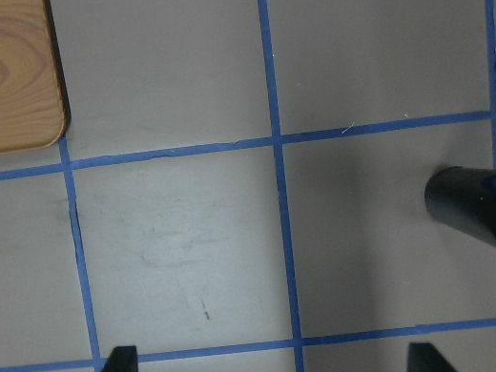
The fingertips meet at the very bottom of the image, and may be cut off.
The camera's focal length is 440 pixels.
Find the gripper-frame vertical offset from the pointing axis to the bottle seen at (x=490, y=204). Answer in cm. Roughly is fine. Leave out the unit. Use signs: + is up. 3
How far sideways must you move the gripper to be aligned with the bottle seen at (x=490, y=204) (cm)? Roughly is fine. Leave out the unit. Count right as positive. 20
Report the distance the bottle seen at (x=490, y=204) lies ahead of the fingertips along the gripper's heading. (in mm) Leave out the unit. 208
